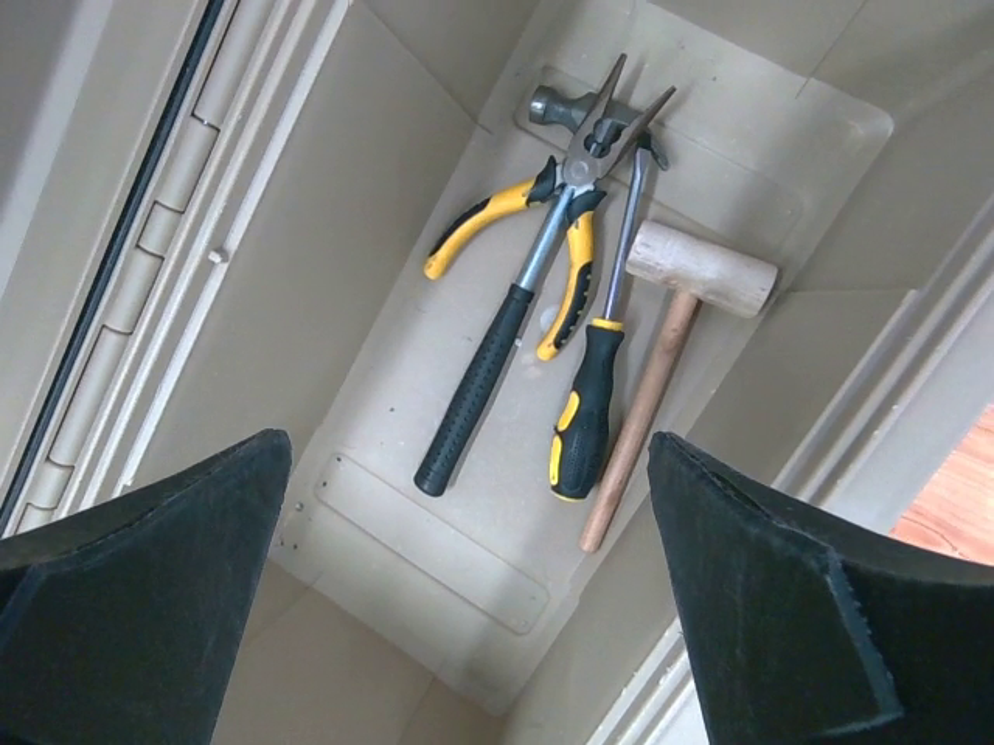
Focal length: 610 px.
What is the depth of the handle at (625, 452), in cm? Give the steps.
Real size ≈ 15.9 cm
Edge pixels: (587, 552), (688, 293)
Size in the image = sqrt((688 - 587)^2 + (552 - 293)^2) = 278 px
Distance from the camera = focal length * real size / size in the image = 610 * 15.9 / 278 = 34.9 cm
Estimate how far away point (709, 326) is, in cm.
33.5
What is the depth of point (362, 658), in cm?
36.3
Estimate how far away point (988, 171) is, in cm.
17.4
